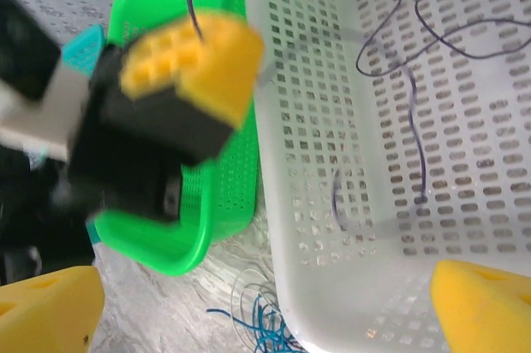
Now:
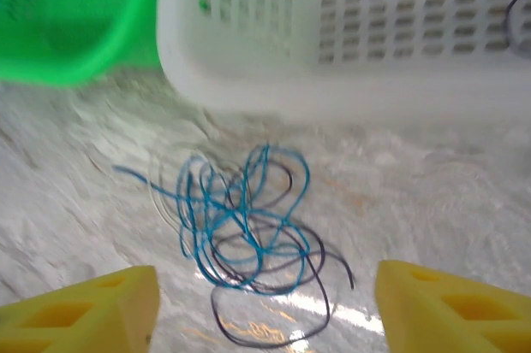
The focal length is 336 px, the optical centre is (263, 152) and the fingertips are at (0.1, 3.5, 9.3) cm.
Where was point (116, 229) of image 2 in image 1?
[218, 346]
